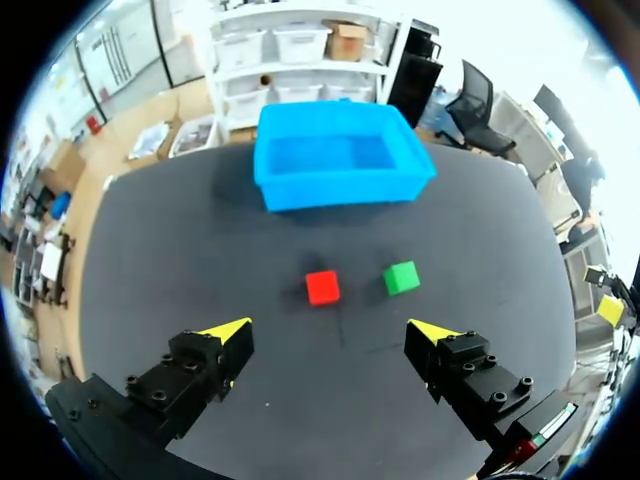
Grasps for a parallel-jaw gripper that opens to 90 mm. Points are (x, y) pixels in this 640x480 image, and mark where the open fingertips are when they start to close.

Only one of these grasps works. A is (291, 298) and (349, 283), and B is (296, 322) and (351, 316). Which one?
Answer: A

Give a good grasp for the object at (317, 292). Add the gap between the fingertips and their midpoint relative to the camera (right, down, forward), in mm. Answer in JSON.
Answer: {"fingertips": [[297, 294], [343, 286]], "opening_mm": 53, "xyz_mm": [-9, 51, 233]}

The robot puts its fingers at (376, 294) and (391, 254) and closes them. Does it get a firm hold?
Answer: No

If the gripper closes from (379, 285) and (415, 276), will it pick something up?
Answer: Yes

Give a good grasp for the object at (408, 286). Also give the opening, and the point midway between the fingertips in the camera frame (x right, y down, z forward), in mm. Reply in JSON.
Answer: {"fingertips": [[396, 260], [398, 302]], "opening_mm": 53, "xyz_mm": [85, 45, 247]}

